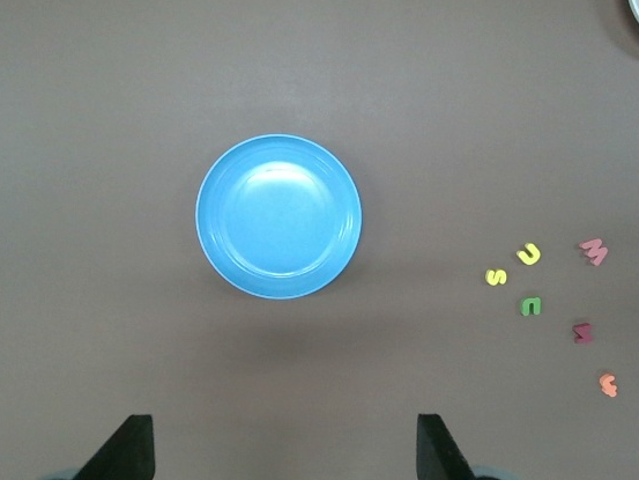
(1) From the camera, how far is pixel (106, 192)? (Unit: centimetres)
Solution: Approximately 55.4 cm.
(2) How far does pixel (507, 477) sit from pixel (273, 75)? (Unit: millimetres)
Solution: Approximately 622 mm.
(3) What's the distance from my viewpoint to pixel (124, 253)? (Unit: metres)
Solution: Approximately 0.565 m.
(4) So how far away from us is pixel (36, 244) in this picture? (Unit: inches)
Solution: Approximately 22.1 in.
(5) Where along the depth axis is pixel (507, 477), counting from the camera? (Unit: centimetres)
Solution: Approximately 61.6 cm.
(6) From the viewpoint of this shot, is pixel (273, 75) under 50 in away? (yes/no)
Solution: Yes.
